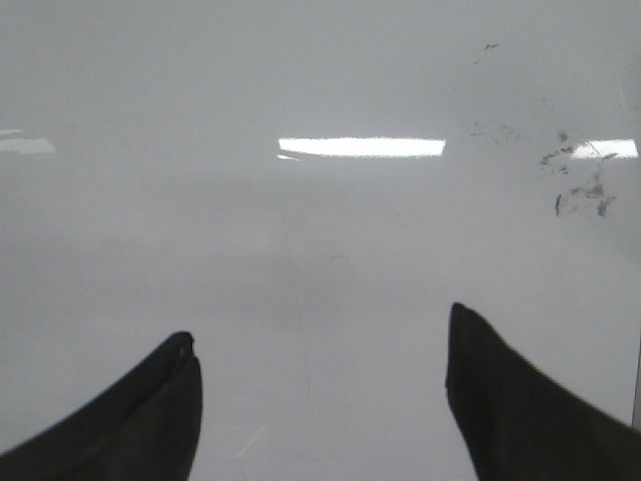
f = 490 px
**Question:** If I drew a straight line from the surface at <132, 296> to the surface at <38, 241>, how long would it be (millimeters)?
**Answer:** 77 millimeters

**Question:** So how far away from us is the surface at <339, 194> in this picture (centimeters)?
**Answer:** 34.7 centimeters

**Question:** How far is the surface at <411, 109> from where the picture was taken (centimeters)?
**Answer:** 34.2 centimeters

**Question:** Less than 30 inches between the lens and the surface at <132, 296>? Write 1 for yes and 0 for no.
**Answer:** 1

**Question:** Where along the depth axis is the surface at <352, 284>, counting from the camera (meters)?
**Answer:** 0.354 meters

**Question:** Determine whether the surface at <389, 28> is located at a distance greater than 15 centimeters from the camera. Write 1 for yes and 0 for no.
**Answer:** 1

